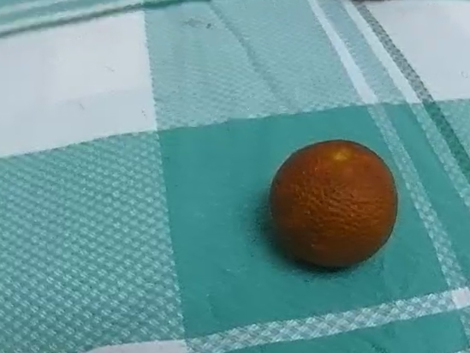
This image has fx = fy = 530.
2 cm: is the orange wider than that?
Yes
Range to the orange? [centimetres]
12.0 cm from the camera.
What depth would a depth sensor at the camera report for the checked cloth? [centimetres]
It's 17.4 cm away.
